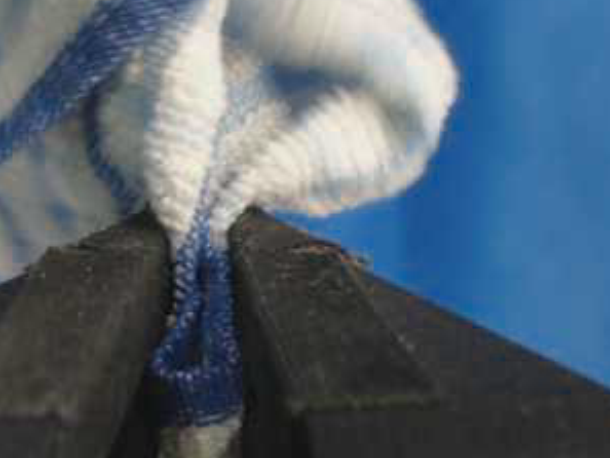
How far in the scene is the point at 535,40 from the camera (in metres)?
0.314

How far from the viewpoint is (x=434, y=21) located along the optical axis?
31.1 centimetres

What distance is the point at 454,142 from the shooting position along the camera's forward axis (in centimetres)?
31.2

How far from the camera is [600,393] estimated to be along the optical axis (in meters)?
0.105

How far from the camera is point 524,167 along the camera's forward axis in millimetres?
314

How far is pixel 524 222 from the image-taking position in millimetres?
314

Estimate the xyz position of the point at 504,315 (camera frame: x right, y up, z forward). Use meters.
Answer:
(0.019, -0.008, 0.131)

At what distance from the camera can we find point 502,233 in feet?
1.026

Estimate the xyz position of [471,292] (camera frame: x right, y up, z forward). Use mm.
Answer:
(18, -7, 143)

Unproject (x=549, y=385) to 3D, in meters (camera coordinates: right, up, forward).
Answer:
(0.019, -0.012, 0.105)

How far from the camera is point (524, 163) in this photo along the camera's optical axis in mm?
314

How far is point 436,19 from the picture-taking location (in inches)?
12.26
